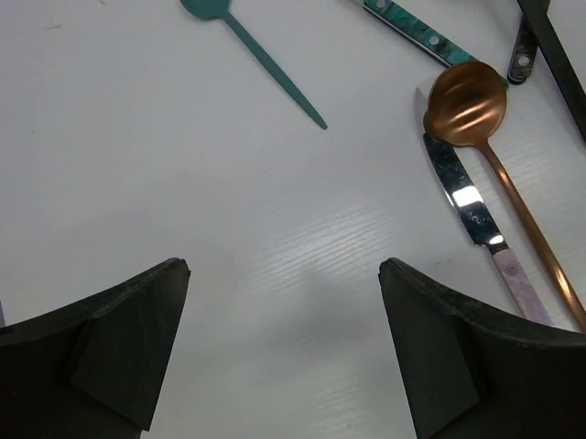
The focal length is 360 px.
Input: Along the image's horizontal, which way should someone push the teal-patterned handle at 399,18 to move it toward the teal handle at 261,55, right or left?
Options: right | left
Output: left
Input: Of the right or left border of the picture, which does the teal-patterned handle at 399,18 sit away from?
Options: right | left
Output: left
